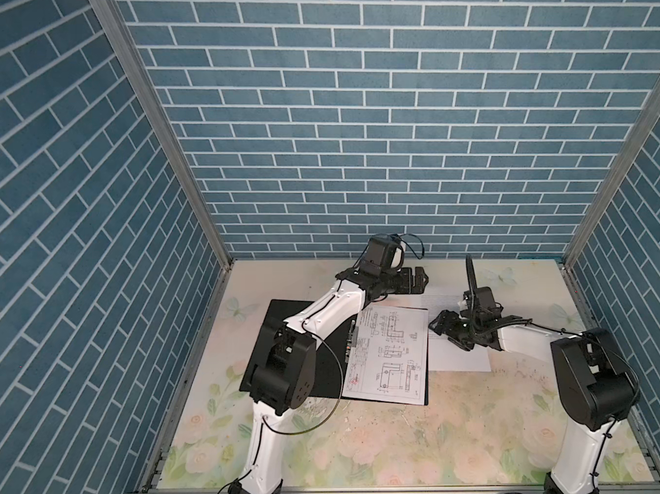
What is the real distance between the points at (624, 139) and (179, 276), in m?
1.261
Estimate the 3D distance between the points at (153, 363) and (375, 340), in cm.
56.6
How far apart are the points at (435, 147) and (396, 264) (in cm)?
41.1
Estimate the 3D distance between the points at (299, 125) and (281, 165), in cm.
12.8
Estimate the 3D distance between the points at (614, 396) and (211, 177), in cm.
109.1
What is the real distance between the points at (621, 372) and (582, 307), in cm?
71.8
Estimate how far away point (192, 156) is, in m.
0.988
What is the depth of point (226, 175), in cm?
103.5
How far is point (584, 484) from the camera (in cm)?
62.9
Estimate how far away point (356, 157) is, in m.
0.988
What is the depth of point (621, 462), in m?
0.827
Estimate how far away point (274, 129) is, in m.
0.928
